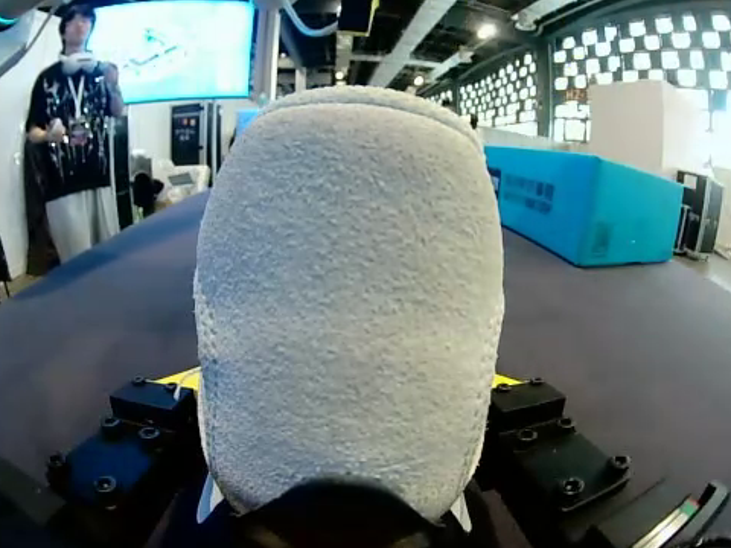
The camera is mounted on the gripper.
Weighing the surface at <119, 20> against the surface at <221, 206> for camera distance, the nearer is the surface at <221, 206>.
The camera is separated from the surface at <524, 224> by 465 millimetres.
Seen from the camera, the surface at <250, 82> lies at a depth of 1488 millimetres.
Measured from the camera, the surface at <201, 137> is 3760 millimetres away.
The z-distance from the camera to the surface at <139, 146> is 3010 millimetres.
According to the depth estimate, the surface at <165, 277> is 260 millimetres from the camera.
